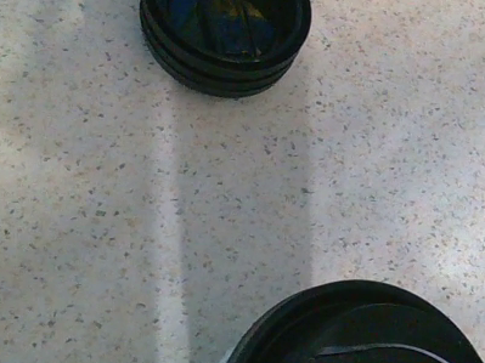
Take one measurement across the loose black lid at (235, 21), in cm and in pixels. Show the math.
True span: about 8.9 cm
Edges: (141, 21), (310, 21)
Span in the image = 310 - 141 = 169 px
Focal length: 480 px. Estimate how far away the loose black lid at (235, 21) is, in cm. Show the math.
Depth = focal length * true span / span in the image = 480 * 8.9 / 169 = 25.3 cm
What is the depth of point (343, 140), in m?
0.287
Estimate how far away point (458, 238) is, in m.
0.288
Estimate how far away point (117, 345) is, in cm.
22.8
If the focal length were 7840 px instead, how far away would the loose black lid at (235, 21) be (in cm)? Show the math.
Depth = focal length * true span / span in the image = 7840 * 8.9 / 169 = 412.9 cm
